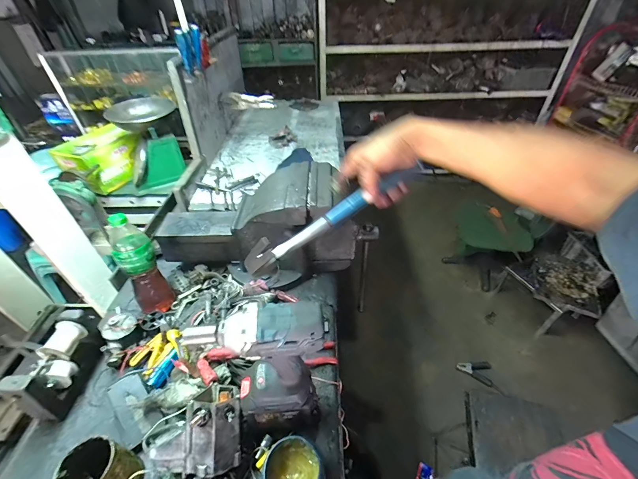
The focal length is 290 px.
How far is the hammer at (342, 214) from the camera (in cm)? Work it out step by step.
Edge pixels: (247, 272), (417, 165)
Real size parallel to the image plane ~ 32.2 cm
Apparent size = sqrt((417 - 247)**2 + (272 - 165)**2) = 201 px
Distance = focal length * real size / apparent size = 290 * 32.2 / 201 = 46.5 cm
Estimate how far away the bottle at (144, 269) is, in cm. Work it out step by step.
Edge pixels: (117, 213), (160, 312)
Real size parallel to the image plane ~ 24.9 cm
Apparent size = sqrt((160 - 117)**2 + (312 - 213)**2) = 108 px
Distance = focal length * real size / apparent size = 290 * 24.9 / 108 = 66.9 cm
